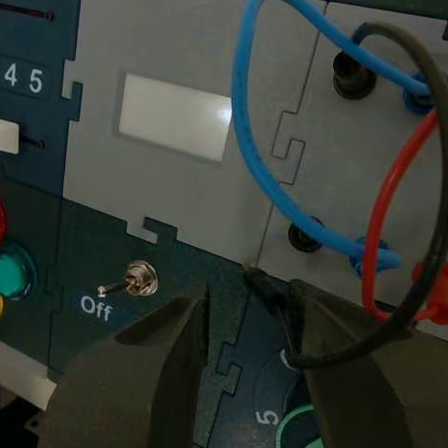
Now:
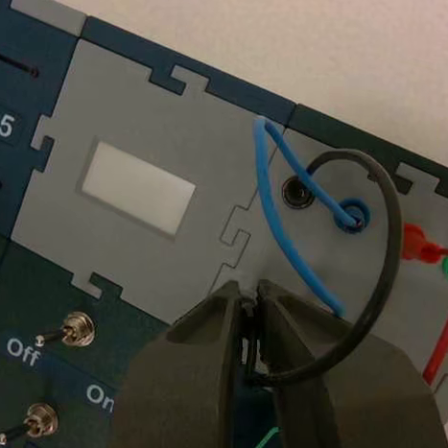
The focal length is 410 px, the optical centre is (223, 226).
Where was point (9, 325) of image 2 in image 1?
[79, 284]
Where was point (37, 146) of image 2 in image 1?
[68, 95]
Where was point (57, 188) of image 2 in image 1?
[94, 135]
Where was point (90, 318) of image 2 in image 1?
[151, 265]
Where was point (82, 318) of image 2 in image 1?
[142, 266]
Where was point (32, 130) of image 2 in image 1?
[60, 80]
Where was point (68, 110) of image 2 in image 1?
[89, 48]
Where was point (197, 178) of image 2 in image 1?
[232, 91]
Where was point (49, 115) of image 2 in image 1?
[72, 59]
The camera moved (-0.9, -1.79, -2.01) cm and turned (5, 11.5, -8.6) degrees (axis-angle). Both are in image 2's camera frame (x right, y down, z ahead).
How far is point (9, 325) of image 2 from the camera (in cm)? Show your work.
In image 1: (79, 284)
Lens distortion: small
Corrected for the turn = (79, 284) rotated by (-5, -11.5, 8.6) degrees = (-36, 297)
Disparity in x = -36 - 9 = -45 px
Pixels from centre = -36 - 223 = -259 px
Depth = (focal length * move right - pixels from centre * move ahead) / disparity = (410 * (-0.9) - (-259) * (-2.01)) / (-45) = (-369 - 520.59) / (-45) = -889.59 / (-45) = 19.8 cm
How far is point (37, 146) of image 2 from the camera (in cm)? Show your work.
In image 1: (68, 95)
Lens distortion: small
Corrected for the turn = (68, 95) rotated by (-5, -11.5, 8.6) degrees = (-8, 93)
Disparity in y = 93 - 146 = -53 px
Pixels from centre = 93 - 226 = -133 px
Depth = (focal length * move down - pixels from centre * move ahead) / disparity = (410 * (-1.79) - (-133) * (-2.01)) / (-53) = (-733.9 - 267.33) / (-53) = -1001.23 / (-53) = 18.9 cm
